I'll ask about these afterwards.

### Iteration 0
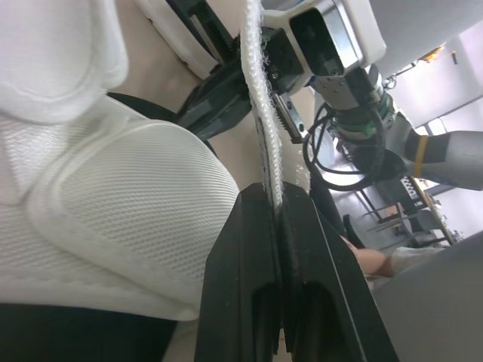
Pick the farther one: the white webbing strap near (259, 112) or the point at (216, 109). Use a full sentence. Between the white webbing strap near (259, 112) and the point at (216, 109), the more distant from the lens is the point at (216, 109).
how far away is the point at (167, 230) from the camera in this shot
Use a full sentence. The distance between the lens and the point at (167, 230) is 9.1 cm.

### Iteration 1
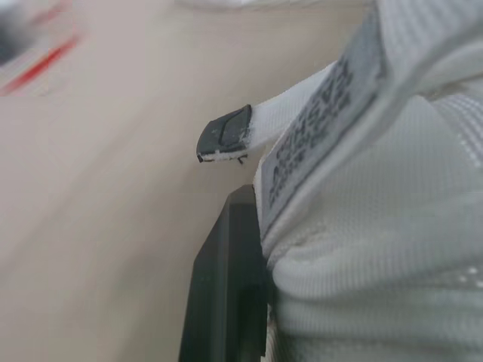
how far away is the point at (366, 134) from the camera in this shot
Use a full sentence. From where the picture was taken, the point at (366, 134) is about 6.7 cm away.
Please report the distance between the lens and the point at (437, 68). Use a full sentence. Looking through the camera, the point at (437, 68) is about 7.1 cm away.
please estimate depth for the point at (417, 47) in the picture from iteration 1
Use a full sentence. From where the picture was taken, the point at (417, 47) in the picture from iteration 1 is about 6.2 cm away.
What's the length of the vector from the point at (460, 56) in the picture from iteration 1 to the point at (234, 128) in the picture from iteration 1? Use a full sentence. The estimated distance from the point at (234, 128) in the picture from iteration 1 to the point at (460, 56) in the picture from iteration 1 is 5.9 cm.
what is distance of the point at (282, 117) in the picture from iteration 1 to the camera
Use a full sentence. Looking through the camera, the point at (282, 117) in the picture from iteration 1 is about 8.3 cm away.
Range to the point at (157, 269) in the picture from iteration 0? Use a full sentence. The range from the camera to the point at (157, 269) in the picture from iteration 0 is 8.3 cm.
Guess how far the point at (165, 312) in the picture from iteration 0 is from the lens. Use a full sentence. From where the picture was taken, the point at (165, 312) in the picture from iteration 0 is about 8.5 cm away.
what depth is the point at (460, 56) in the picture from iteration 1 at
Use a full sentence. The camera sees the point at (460, 56) in the picture from iteration 1 at a depth of 7.0 cm.
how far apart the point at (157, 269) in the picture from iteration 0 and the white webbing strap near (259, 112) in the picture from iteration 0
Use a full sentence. Between the point at (157, 269) in the picture from iteration 0 and the white webbing strap near (259, 112) in the picture from iteration 0, the distance is 5.1 cm.
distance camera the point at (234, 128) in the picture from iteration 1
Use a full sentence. The point at (234, 128) in the picture from iteration 1 appears at a camera distance of 8.8 cm.
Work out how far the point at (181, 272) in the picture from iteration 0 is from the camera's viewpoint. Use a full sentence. The point at (181, 272) in the picture from iteration 0 is at a depth of 8.6 cm.
